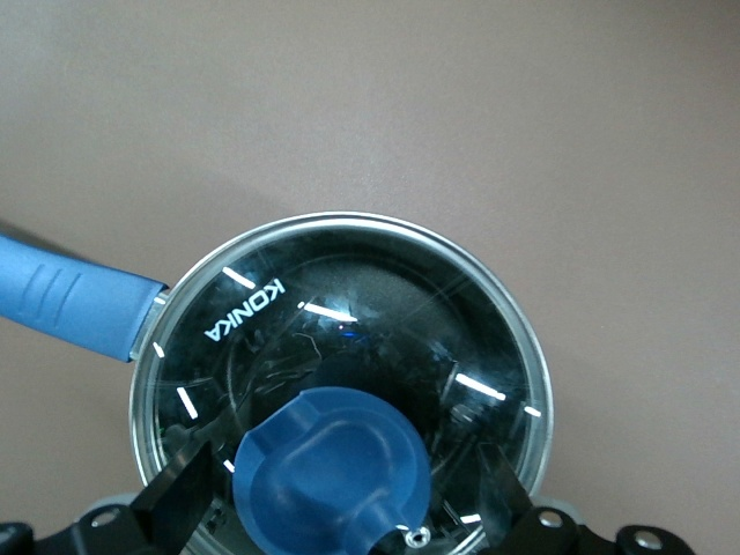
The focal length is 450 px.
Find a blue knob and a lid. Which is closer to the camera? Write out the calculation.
Blue knob: at (332, 473), depth ~ 13.8 cm
Lid: at (365, 303), depth ~ 18.5 cm
Comparison: 13.8 < 18.5
Closer: blue knob
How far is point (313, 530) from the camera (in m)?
0.14
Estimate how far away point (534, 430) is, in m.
0.18
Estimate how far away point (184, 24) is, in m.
0.26
